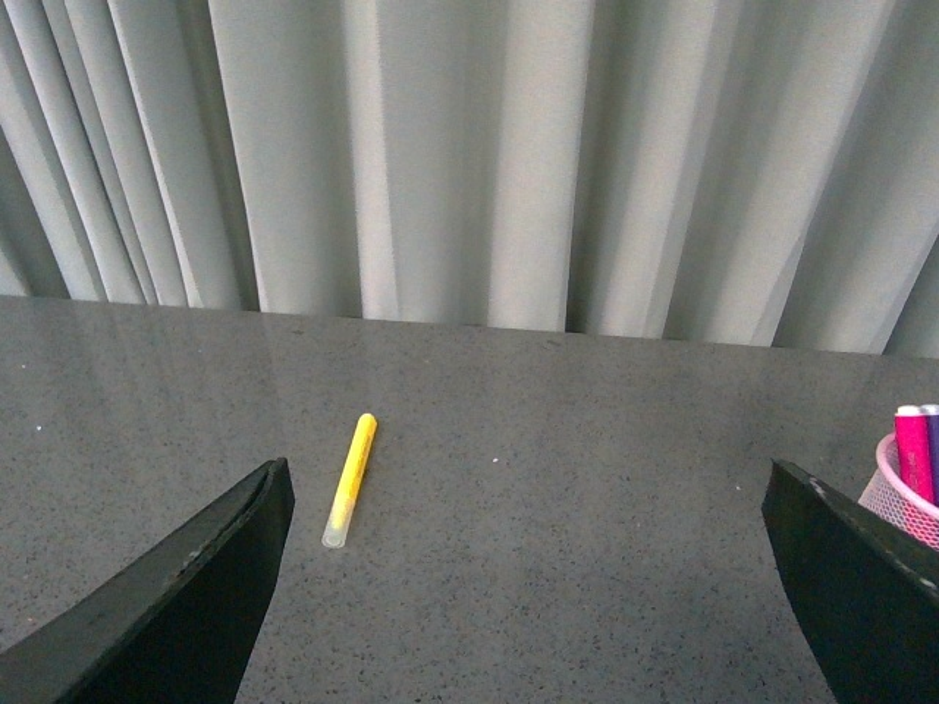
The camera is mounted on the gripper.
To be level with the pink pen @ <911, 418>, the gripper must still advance 204 millimetres.
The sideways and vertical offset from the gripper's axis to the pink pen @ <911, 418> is 256 millimetres to the right and 134 millimetres down.
